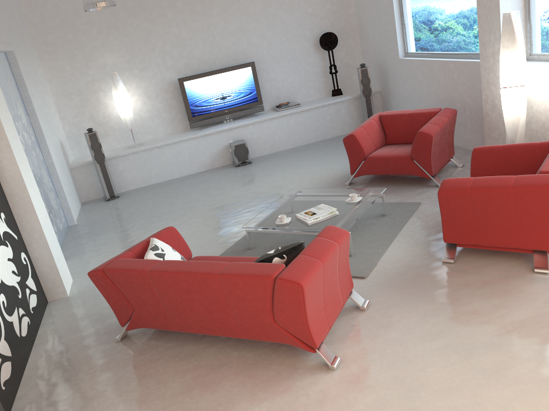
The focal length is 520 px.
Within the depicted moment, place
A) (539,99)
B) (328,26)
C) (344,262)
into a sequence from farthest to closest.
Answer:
(328,26)
(539,99)
(344,262)

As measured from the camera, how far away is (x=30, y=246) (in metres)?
5.04

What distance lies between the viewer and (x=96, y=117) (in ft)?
29.3

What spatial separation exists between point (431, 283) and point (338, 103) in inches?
225

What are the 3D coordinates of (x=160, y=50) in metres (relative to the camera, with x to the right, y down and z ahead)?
(-1.93, -2.64, 8.89)

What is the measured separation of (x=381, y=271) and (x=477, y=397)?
1658 mm

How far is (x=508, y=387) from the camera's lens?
2.93m

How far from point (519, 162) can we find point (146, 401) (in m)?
3.69

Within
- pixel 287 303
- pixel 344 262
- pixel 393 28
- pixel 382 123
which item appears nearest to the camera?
pixel 287 303

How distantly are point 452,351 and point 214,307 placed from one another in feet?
5.17

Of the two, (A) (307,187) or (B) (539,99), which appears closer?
(B) (539,99)

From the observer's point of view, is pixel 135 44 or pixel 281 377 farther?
pixel 135 44

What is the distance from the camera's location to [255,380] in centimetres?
343

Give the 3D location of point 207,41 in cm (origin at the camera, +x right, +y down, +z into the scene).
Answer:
(-115, -283, 904)

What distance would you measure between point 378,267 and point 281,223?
3.53 ft

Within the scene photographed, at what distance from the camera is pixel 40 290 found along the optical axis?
5.10m

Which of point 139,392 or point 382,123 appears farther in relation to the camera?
point 382,123

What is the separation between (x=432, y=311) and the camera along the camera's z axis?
12.4ft

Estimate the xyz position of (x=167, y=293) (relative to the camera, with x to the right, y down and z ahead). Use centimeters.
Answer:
(-75, 62, 366)

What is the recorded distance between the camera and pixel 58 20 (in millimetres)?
8379

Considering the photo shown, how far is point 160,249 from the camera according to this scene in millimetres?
4107

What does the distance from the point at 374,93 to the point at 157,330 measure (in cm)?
653

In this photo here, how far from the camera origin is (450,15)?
700 centimetres
